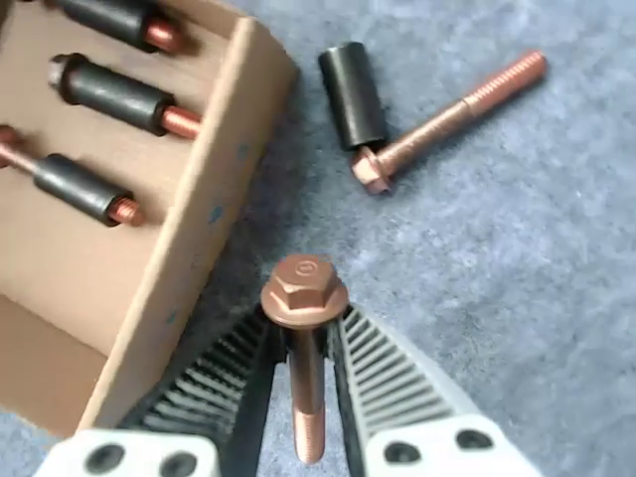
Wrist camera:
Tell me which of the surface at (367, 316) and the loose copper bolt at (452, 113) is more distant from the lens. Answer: loose copper bolt at (452, 113)
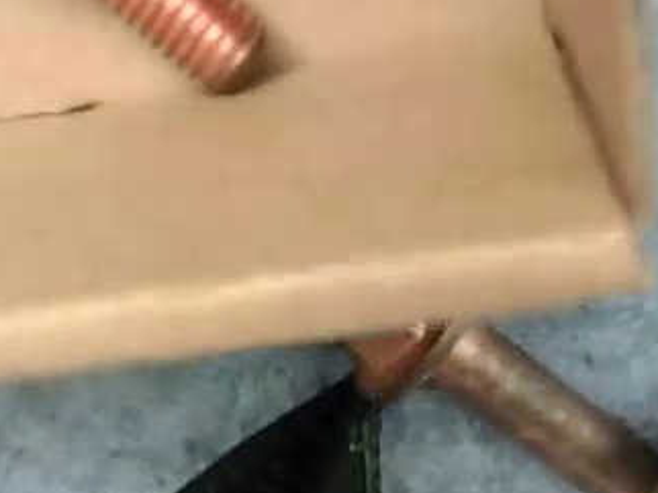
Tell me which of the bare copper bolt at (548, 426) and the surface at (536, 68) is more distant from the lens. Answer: bare copper bolt at (548, 426)
